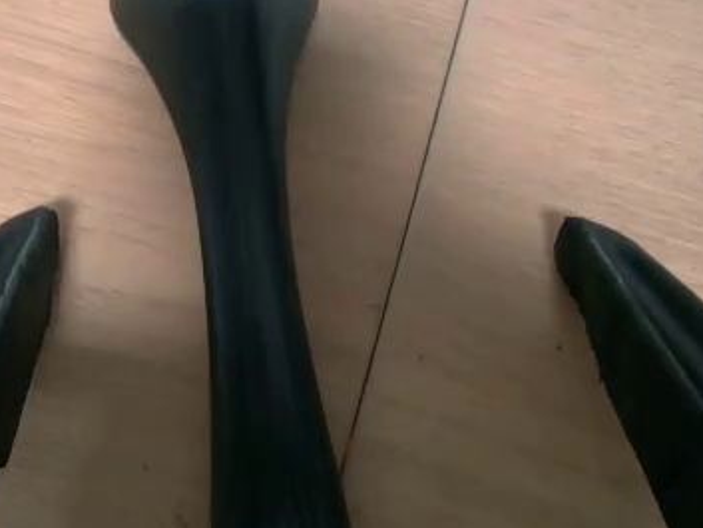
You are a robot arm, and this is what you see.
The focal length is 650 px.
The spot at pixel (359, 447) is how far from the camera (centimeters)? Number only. 12.2
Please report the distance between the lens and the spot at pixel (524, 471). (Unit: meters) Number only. 0.125
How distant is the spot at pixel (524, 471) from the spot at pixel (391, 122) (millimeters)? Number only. 74
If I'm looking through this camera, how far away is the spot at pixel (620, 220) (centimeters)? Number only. 14.2
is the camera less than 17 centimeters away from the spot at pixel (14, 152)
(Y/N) Y.
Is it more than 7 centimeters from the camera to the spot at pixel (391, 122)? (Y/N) Y.
